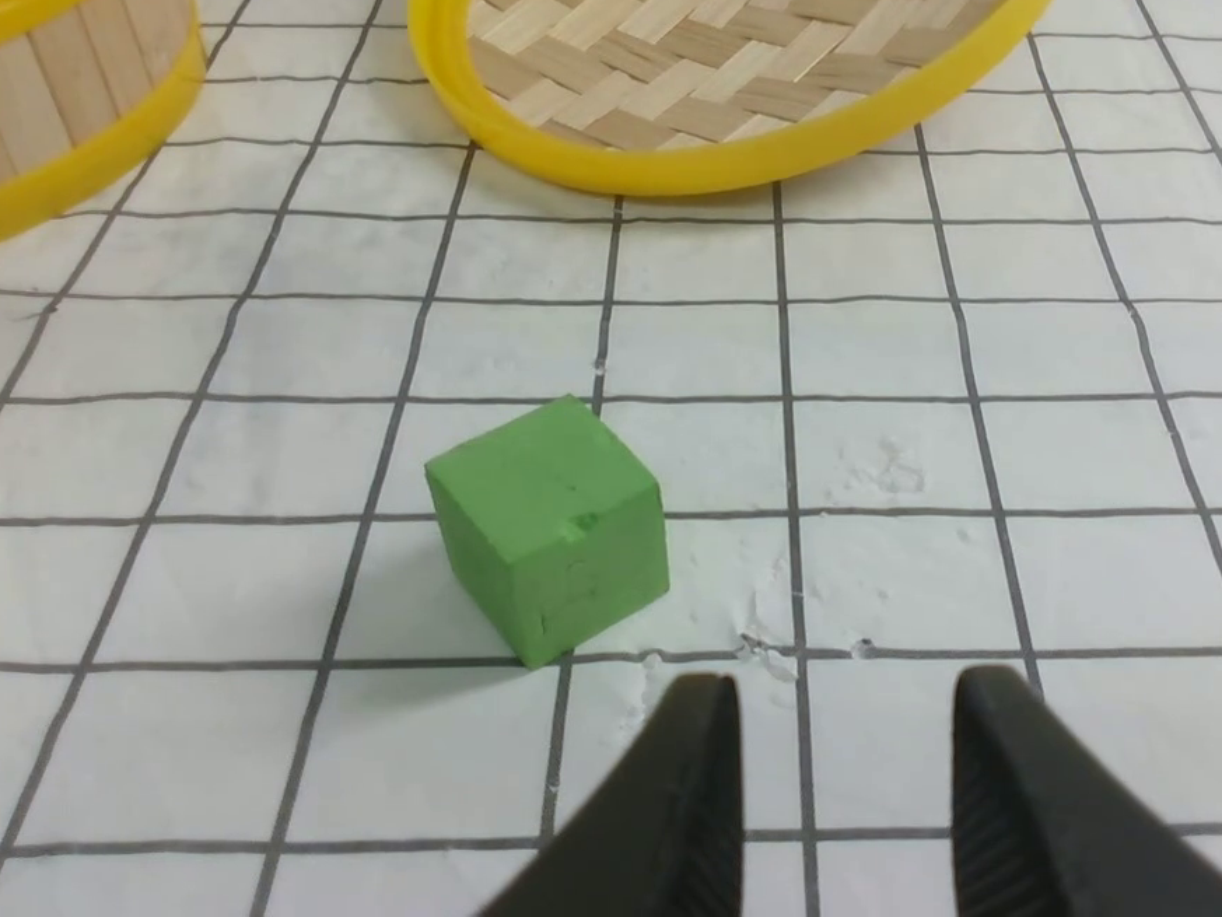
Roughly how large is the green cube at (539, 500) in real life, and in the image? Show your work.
True size ≈ 4.7 cm
Opposite edges: (497, 429), (611, 623)
Size in the image = √((611 − 497)² + (623 − 429)²) = 225 px
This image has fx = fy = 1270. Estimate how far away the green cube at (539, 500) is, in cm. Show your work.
Depth = focal length × true size ÷ size in the image = 1270 × 4.7 ÷ 225 = 26.5 cm
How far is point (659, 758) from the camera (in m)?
0.097
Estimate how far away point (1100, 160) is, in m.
0.411
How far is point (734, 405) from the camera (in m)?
0.320
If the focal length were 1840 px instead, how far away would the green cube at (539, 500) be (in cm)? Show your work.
Depth = focal length × true size ÷ size in the image = 1840 × 4.7 ÷ 225 = 38.4 cm
